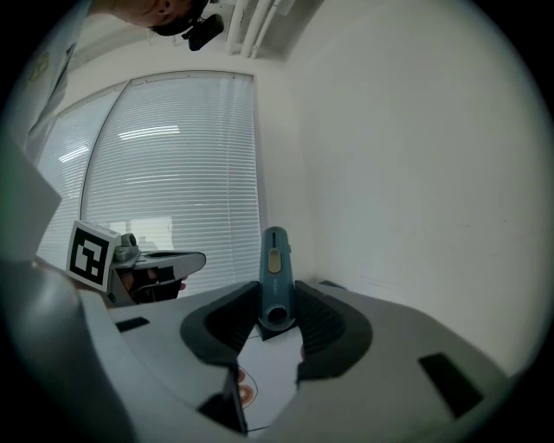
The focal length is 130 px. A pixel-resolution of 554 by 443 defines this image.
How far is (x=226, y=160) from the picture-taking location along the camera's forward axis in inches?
25.11

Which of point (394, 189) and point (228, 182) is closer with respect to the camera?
point (394, 189)

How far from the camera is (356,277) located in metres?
0.458

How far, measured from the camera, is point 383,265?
35.4cm

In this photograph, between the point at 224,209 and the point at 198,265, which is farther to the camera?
the point at 224,209

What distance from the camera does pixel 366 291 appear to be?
40.7 centimetres

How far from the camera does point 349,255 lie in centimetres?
49.4

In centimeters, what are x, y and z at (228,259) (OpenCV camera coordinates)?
(-23.8, 18.8, 59.7)

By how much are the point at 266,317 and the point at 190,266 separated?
14.0cm

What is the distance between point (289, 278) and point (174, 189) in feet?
2.297

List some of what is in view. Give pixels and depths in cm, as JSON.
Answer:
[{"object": "teal utility knife", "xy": [275, 277], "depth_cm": 10.5}]

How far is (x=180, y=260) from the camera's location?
153 millimetres

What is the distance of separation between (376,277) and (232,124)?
1.044 m

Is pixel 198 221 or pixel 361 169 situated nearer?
pixel 361 169

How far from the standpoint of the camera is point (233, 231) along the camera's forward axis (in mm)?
619

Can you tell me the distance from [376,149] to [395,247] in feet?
1.070

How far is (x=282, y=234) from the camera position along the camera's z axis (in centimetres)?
13.3

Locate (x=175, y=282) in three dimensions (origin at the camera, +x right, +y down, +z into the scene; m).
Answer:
(-0.153, 0.094, 0.156)
